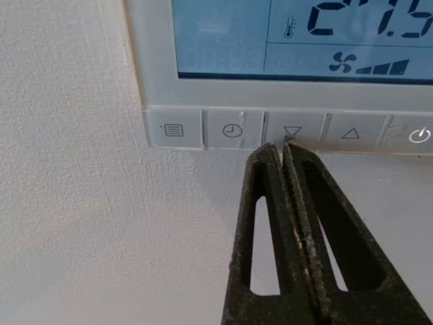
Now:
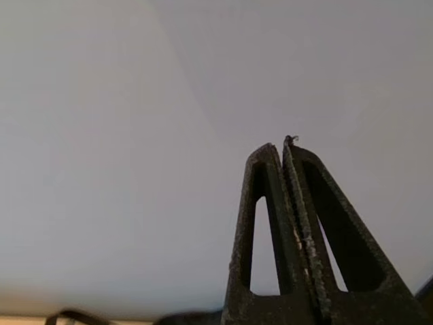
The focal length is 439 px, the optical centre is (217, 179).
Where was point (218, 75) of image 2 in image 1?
hidden
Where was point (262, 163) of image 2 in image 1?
on the gripper
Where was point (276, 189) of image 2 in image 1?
on the gripper
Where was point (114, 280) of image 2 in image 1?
out of view
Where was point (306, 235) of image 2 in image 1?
on the gripper
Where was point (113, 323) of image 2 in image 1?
out of view
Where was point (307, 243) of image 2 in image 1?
on the gripper
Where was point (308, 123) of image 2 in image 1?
hidden
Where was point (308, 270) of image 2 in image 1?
on the gripper
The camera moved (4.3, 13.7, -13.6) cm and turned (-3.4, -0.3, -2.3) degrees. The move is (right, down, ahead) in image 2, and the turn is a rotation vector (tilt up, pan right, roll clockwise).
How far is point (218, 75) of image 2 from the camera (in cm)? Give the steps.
In image 1: hidden, so can't triangulate
Depth by eye ≈ 39.3 cm
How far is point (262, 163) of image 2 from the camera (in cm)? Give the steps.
In image 1: it moves with the camera, so can't triangulate
Depth by eye ≈ 11.8 cm
